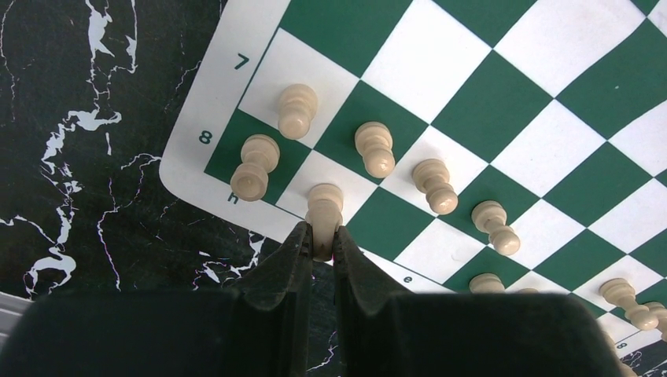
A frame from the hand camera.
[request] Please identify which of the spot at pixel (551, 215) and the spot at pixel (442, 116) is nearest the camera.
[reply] the spot at pixel (442, 116)
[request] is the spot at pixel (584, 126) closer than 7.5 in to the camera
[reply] yes
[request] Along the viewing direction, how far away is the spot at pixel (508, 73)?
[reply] around 5.3 in
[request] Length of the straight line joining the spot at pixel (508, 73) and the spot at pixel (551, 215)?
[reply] around 3.3 in
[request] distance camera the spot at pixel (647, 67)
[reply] around 5.3 in
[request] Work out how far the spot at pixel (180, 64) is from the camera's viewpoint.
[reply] around 5.3 in
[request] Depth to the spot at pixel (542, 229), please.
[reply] around 7.1 in
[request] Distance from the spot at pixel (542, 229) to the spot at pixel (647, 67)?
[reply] around 3.3 in
